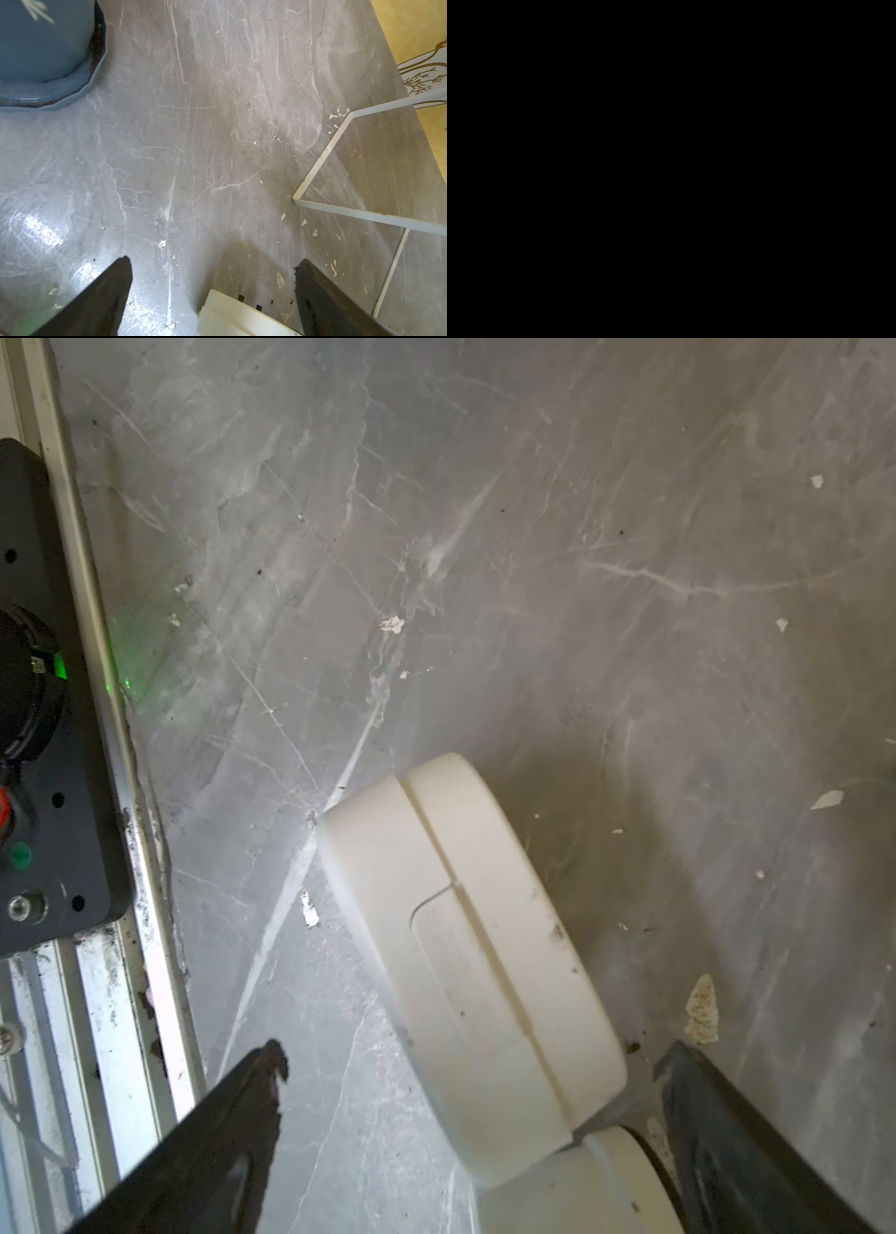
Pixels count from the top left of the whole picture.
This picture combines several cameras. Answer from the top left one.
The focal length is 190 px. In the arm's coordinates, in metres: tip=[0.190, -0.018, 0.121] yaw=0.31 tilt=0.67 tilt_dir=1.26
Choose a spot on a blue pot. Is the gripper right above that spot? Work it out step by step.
Blue pot: at (13, 52)
Going straight down, the gripper lands at: (164, 220)
Error right in the picture ≈ -0.104 m
Error up in the picture ≈ 0.116 m
Picture right, in the arm's axes = (cos(yaw), sin(yaw)) = (cos(0.31), sin(0.31)) = (0.952, 0.305)
Picture up, in the arm's axes = (-sin(yaw), cos(yaw)) = (-0.305, 0.952)
Move = error right × picture right + error up × picture up = -0.104 × (0.952, 0.305) + 0.116 × (-0.305, 0.952) = (-0.134, 0.079) m
New position = tip + move = (0.190, -0.018) + (-0.134, 0.079) = (0.056, 0.061) m
Length of the move = √((-0.134)² + 0.079²) = 0.156 m
Lined up (within 0.02 m)? 0.156 ≥ 0.02, so no
